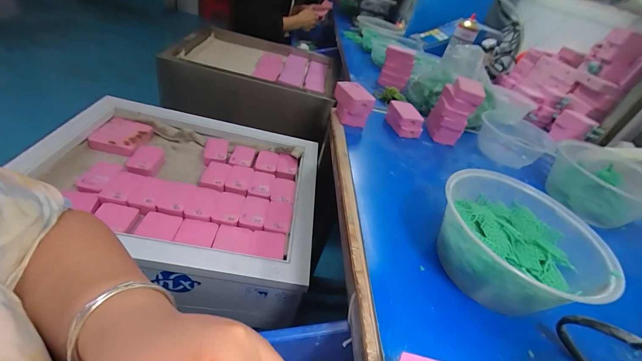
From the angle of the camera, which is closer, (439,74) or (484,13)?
(439,74)

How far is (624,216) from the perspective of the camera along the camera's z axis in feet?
1.52

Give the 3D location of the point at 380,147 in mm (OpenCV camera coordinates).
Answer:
(100, -57, 511)

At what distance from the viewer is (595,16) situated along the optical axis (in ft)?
2.63

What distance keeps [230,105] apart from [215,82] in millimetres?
86

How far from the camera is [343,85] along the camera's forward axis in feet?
1.78

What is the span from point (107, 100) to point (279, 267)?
579 millimetres

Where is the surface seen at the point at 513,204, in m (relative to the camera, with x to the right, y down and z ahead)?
(0.233, 0.029, 0.366)

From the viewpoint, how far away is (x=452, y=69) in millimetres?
633

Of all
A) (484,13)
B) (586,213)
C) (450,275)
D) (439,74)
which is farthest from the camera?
(484,13)

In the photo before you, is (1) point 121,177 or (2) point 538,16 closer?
(1) point 121,177

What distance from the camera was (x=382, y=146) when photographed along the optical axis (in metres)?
0.52

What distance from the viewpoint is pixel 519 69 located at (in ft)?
3.12

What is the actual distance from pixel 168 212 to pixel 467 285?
462mm

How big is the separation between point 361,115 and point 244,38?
29.23 inches

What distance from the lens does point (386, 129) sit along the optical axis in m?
0.57

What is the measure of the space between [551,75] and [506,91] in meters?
0.16

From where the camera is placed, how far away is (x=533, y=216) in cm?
35.5

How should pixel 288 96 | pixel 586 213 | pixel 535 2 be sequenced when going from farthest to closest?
1. pixel 535 2
2. pixel 288 96
3. pixel 586 213

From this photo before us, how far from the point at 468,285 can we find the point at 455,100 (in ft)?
1.06

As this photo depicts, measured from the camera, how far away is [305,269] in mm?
460

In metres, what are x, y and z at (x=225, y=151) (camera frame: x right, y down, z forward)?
(-0.215, -0.065, 0.678)

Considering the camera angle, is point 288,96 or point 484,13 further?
point 484,13
